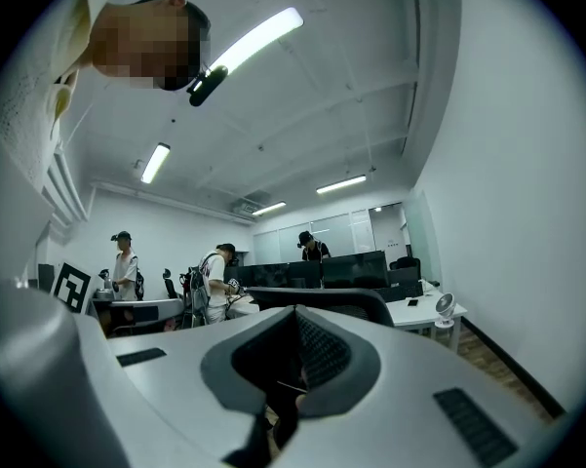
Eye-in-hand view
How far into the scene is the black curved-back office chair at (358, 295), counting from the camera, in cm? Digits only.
19.4
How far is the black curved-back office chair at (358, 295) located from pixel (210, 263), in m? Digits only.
1.525
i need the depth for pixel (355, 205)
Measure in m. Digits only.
3.623
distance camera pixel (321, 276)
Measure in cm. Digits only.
179.7
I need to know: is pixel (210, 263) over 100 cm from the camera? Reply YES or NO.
YES
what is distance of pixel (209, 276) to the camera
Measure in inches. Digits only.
52.5
